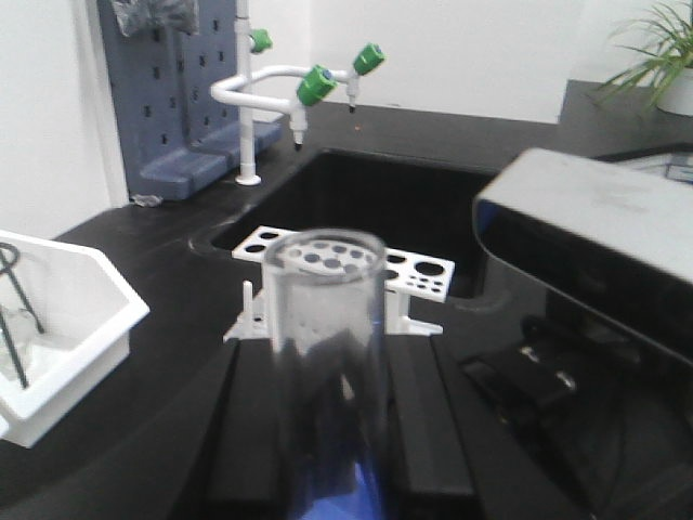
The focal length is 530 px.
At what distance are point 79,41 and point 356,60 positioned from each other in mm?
440

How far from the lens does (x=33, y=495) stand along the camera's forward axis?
1.355 feet

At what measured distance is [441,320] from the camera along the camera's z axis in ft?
2.045

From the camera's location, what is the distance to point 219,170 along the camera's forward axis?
969 mm

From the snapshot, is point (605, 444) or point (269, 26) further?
point (269, 26)

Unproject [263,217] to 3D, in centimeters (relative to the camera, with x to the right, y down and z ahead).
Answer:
(-12.5, -3.6, 93.8)

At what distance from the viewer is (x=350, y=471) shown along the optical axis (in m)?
0.097

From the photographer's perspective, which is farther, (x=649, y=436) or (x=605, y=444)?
(x=605, y=444)

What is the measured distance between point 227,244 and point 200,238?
0.151 ft

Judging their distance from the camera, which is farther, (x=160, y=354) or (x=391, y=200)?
(x=391, y=200)

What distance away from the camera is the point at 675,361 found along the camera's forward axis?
7.00 inches

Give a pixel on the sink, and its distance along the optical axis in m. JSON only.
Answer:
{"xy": [357, 195], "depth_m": 1.190}

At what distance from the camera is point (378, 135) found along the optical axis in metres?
1.283

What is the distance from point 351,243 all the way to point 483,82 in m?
1.441

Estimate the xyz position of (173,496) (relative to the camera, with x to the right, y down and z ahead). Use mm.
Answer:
(-21, 33, 69)

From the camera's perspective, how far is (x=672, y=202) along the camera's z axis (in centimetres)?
16.6

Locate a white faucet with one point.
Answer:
(261, 91)

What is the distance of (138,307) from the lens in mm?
525

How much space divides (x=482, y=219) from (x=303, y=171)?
908 mm
